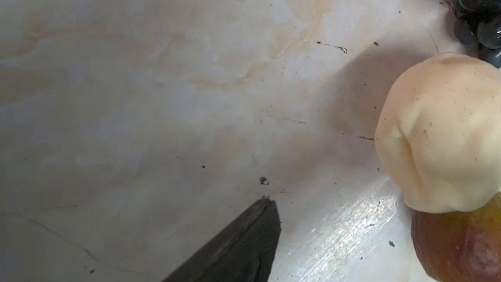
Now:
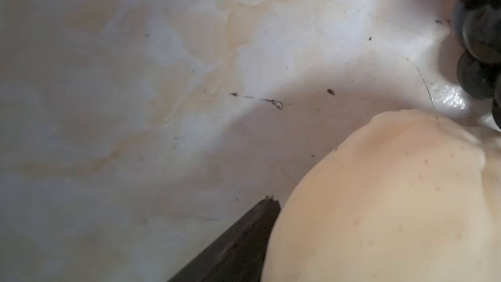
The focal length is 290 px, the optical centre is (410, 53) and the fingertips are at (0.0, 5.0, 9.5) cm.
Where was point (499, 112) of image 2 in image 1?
[482, 47]
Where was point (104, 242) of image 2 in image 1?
[237, 132]
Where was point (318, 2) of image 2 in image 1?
out of view
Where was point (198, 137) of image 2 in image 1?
[296, 68]
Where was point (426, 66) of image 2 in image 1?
[434, 30]
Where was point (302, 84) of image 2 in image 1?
[358, 38]
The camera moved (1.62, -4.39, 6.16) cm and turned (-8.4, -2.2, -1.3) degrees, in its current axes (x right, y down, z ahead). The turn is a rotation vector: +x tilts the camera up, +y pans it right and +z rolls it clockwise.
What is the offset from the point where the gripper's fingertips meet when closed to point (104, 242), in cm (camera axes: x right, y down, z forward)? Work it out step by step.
Same point in image 1: (237, 132)
Lens distortion: small
Corrected for the turn = (237, 132) rotated by (8.4, 2.2, 1.3) degrees = (255, 83)
Disparity in y = 83 - 242 = -159 px
Pixels from centre = 83 - 53 = 30 px
Depth = (focal length * move down - pixels from centre * move ahead) / disparity = (290 * (-4.39) - 30 * 6.16) / (-159) = (-1273.1 - 184.8) / (-159) = -1457.9 / (-159) = 9.2 cm
Right of the camera ≈ -9.7 cm
Down from the camera ≈ 5.6 cm
Offset = (right, down, depth) - fingertips = (-9.7, 5.6, 9.2) - (0.0, 5.0, 9.5) = (-9.7, 0.6, -0.3) cm
Is that point where the fingertips would close? no
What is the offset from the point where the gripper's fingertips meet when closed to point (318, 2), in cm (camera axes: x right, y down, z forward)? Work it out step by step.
Same point in image 1: out of view, so can't triangulate
Estimated depth ≈ 10.5 cm
Right of the camera = (x - centre x) * depth / focal length = (318 - 410) * 10.5 / 290 = -3.3 cm
Down from the camera = (y - centre y) * depth / focal length = (2 - 53) * 10.5 / 290 = -1.8 cm
Offset = (right, down, depth) - fingertips = (-3.3, -1.8, 10.5) - (0.0, 5.0, 9.5) = (-3.3, -6.8, 1.0) cm
Is that point where the fingertips would close? no
